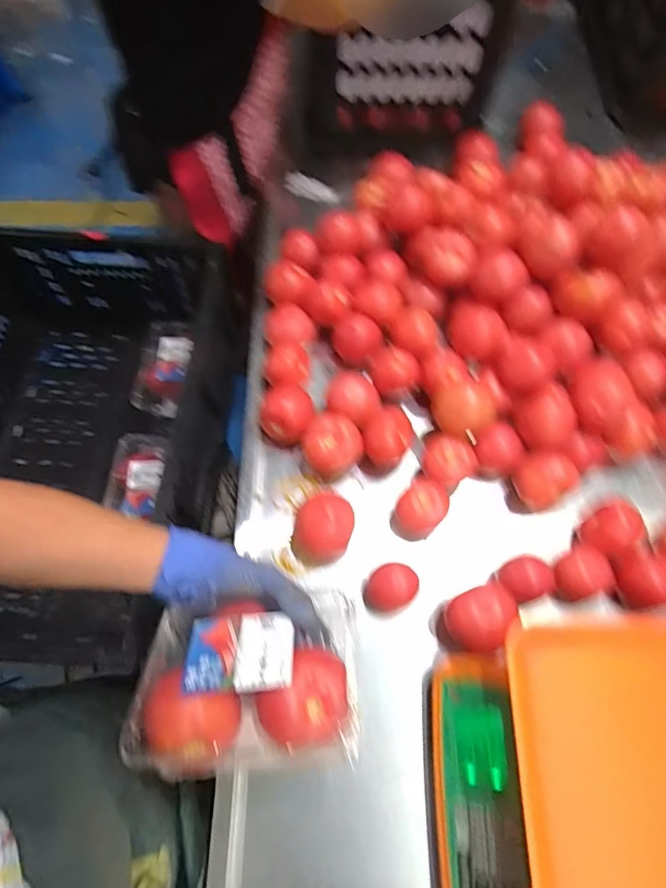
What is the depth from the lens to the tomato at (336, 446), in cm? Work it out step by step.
Edges: (327, 411), (327, 481)
Real size across the line of sight ≈ 8.7 cm
Size in the image = 481 - 411 = 70 px
Focal length ≈ 480 px
Distance from the camera = focal length · real size / size in the image = 480 · 8.7 / 70 = 59.7 cm
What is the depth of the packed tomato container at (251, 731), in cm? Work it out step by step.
Edges: (123, 723), (359, 723)
Real size across the line of sight ≈ 18.2 cm
Size in the image = 359 - 123 = 236 px
Distance from the camera = focal length · real size / size in the image = 480 · 18.2 / 236 = 37.0 cm
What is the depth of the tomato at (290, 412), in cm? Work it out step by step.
Edges: (286, 384), (286, 448)
Real size across the line of sight ≈ 8.1 cm
Size in the image = 448 - 384 = 64 px
Distance from the camera = focal length · real size / size in the image = 480 · 8.1 / 64 = 60.8 cm
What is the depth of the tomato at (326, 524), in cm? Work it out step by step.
Edges: (322, 491), (322, 565)
Real size across the line of sight ≈ 8.7 cm
Size in the image = 565 - 491 = 74 px
Distance from the camera = focal length · real size / size in the image = 480 · 8.7 / 74 = 56.4 cm
